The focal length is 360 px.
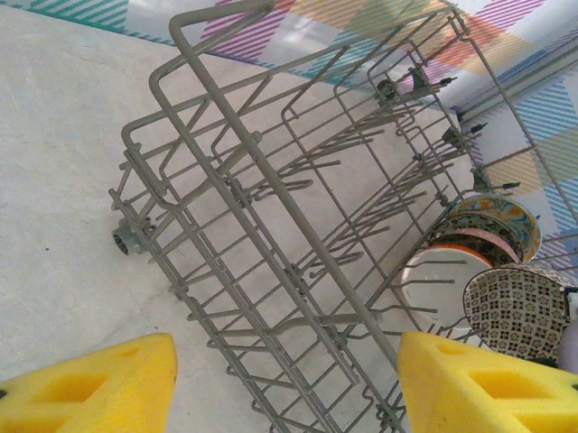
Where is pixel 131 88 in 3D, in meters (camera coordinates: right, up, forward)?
(-0.164, 0.139, 0.380)

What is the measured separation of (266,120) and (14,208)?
11.37 inches

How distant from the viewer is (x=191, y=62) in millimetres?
134

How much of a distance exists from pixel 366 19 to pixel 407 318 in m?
0.406

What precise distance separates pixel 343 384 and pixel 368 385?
31 millimetres

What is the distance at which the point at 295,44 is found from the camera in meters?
0.485

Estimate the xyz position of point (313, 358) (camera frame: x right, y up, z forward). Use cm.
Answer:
(3.3, -15.7, 39.3)

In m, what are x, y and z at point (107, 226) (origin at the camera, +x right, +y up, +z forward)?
(-0.163, -0.008, 0.328)

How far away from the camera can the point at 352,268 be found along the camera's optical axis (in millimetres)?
455

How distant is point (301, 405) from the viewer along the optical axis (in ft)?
1.211

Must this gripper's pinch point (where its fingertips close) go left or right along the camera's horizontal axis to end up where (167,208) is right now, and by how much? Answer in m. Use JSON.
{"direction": "left", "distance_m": 0.066}

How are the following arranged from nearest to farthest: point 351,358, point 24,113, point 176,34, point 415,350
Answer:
1. point 415,350
2. point 176,34
3. point 24,113
4. point 351,358

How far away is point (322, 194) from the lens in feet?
1.561

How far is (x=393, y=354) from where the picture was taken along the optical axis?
0.473 ft

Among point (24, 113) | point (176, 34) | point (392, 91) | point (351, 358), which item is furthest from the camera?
point (392, 91)

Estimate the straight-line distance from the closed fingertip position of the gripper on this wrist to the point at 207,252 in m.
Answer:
0.114

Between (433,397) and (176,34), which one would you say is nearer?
(433,397)

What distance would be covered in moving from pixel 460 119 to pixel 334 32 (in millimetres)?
432

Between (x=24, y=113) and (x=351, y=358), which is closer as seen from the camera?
(x=24, y=113)

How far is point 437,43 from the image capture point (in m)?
0.540

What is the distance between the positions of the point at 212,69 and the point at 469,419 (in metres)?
0.459

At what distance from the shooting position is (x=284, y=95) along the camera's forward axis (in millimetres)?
483

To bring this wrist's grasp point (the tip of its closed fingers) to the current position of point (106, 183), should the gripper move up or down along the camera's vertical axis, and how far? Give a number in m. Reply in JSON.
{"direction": "up", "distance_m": 0.068}

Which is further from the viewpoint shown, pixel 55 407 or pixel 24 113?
pixel 24 113

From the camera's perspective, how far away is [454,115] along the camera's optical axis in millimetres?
757

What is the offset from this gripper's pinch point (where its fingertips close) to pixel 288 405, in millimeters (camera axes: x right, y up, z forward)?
(4, -158, 270)

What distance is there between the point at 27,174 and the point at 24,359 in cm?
15.3
